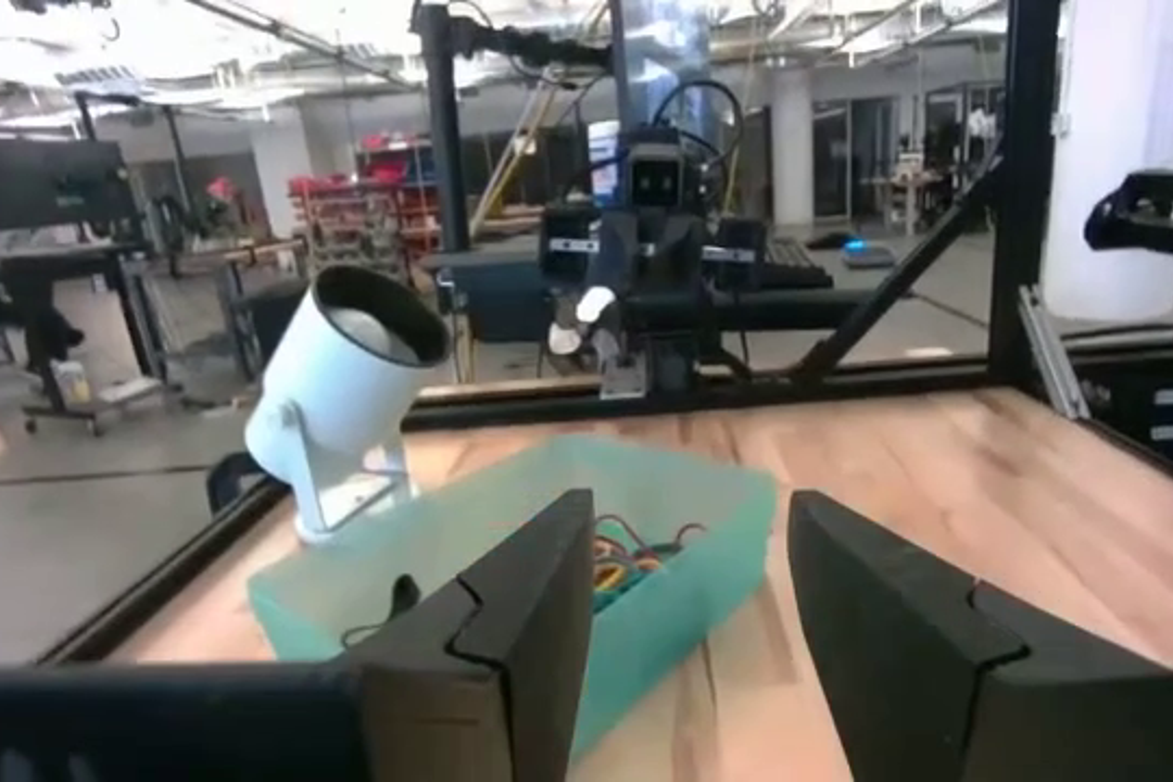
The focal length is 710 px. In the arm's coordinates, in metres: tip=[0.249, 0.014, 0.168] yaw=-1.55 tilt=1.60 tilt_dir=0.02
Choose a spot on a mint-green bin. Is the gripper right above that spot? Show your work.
Mint-green bin: at (322, 594)
Going straight down, the gripper lands: below the image
Gap right in the image: about -0.186 m
Gap up in the image: about 0.222 m
Image right, in the arm's axes = (cos(yaw), sin(yaw)) = (cos(-1.55), sin(-1.55)) = (0.021, -1.000)
Image up, in the arm's axes = (-sin(yaw), cos(yaw)) = (1.000, 0.021)
Move = gap right * image right + gap up * image up = -0.186 * (0.021, -1.000) + 0.222 * (1.000, 0.021) = (0.218, 0.191) m
Goal = tip + move = (0.249, 0.014) + (0.218, 0.191) = (0.467, 0.205) m
Distance to move = sqrt(0.218^2 + 0.191^2) = 0.290 m
Lined up (within 0.02 m)? 0.290 >= 0.02, so no
